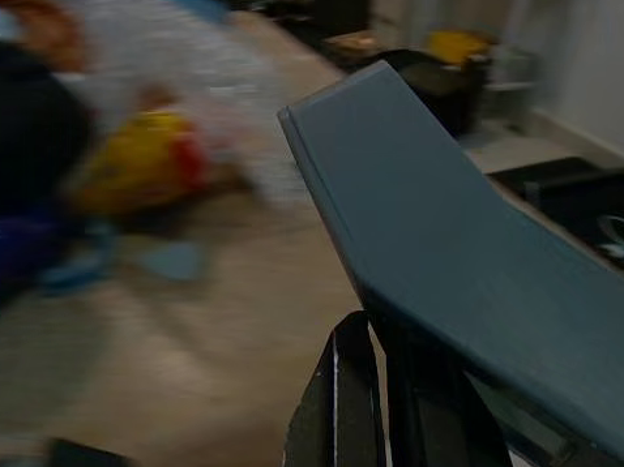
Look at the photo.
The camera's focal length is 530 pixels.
Question: Depth order question: does pixel (293, 257) come after pixel (334, 339) going away from the camera? Answer yes or no.
Answer: yes

Question: Which sits further from the lens, pixel (404, 222) or pixel (152, 322)?
Answer: pixel (152, 322)

Question: closest to cam between pixel (338, 154) and pixel (82, 256)?
Answer: pixel (338, 154)

Question: In three-dimensional space, how far apart are pixel (72, 50) and pixel (82, 256)?
Answer: 13.7 cm

Question: Let me know the depth of pixel (72, 50).
Answer: 33.4 cm

Question: how far between pixel (334, 339) and pixel (404, 222)
Answer: 2.3 cm

